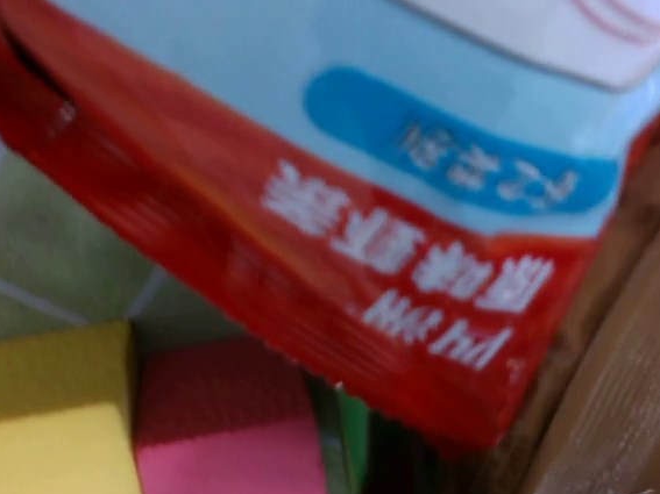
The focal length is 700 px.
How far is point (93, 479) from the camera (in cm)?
13.7
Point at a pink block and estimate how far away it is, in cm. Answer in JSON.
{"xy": [228, 463], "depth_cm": 13.9}
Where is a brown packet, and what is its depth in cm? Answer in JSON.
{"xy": [609, 441], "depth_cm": 9.0}
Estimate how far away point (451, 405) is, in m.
0.085
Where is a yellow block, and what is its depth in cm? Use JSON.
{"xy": [33, 453], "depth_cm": 13.2}
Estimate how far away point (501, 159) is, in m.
0.067
